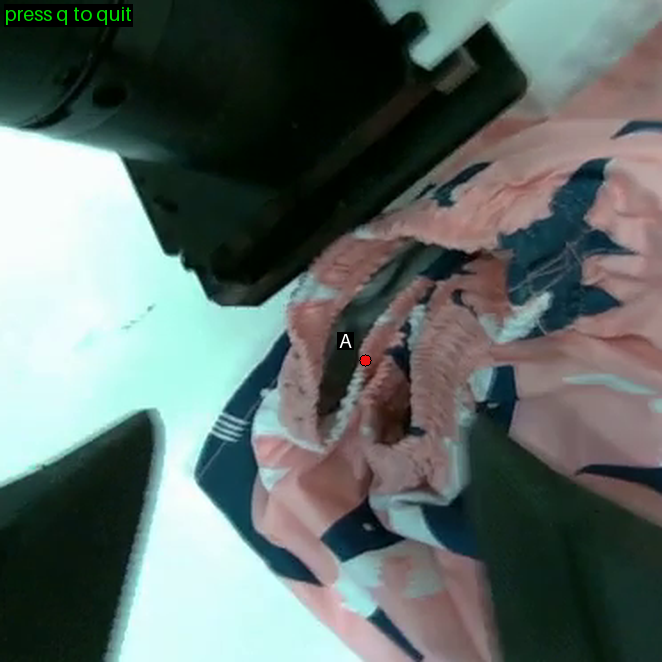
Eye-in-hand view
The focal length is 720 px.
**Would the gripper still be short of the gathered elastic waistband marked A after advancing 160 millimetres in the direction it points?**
No

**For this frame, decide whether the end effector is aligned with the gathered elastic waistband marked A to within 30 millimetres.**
No

